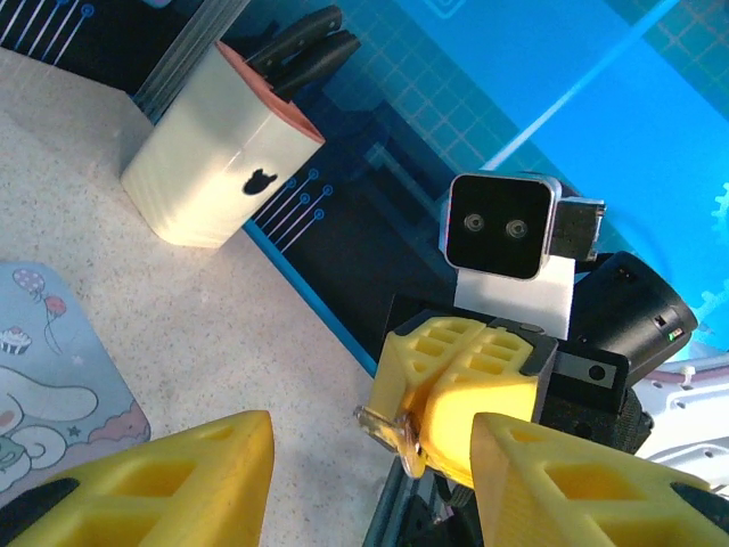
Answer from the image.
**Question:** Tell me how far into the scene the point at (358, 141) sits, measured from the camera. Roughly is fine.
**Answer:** ~72 cm

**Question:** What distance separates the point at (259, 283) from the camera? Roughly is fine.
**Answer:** ~62 cm

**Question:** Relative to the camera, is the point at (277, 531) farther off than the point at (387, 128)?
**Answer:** No

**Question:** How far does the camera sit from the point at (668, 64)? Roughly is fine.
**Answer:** ~59 cm

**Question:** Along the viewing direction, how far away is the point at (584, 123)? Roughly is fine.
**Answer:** ~63 cm

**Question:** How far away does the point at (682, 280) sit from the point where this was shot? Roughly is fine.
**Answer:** ~62 cm

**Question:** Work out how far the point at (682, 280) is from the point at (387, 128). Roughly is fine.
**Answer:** ~48 cm

